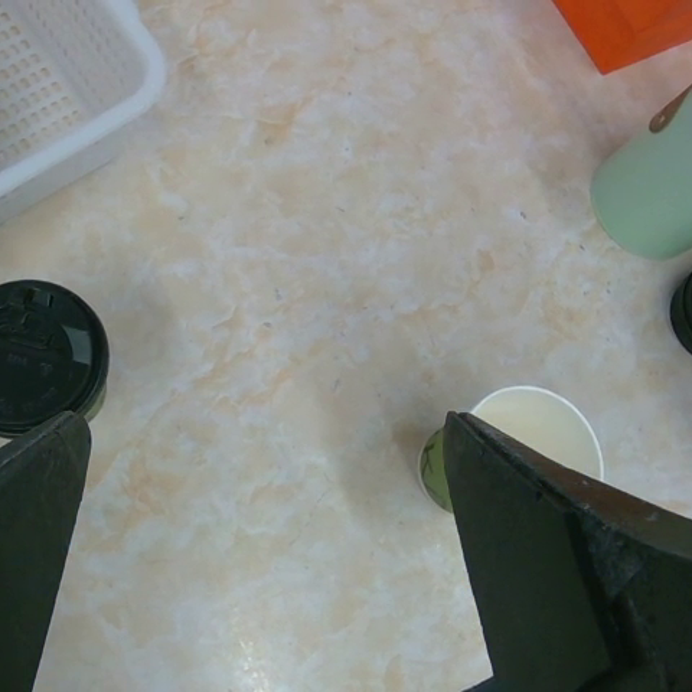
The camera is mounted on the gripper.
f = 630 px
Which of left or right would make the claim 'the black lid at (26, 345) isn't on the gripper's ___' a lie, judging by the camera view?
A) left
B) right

A) left

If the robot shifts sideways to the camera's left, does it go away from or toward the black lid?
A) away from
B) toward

B) toward

